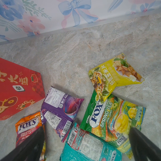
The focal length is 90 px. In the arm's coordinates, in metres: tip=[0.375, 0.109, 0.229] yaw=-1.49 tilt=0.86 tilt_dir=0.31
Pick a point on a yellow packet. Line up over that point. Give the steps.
Yellow packet: pixel (114, 75)
Where the gripper would land: (103, 121)
Error right in the image ~ 0.045 m
Error up in the image ~ 0.124 m
Image right, in the arm's axes = (cos(yaw), sin(yaw)) = (cos(-1.49), sin(-1.49)) = (0.081, -0.997)
Image up, in the arm's axes = (-sin(yaw), cos(yaw)) = (0.997, 0.081)
Move = error right * image right + error up * image up = 0.045 * (0.081, -0.997) + 0.124 * (0.997, 0.081) = (0.127, -0.035) m
Target = tip + move = (0.375, 0.109) + (0.127, -0.035) = (0.502, 0.074) m
Length of the move = sqrt(0.127**2 + (-0.035)**2) = 0.132 m
Lined up before moving (within 0.02 m)? 0.132 >= 0.02, so no
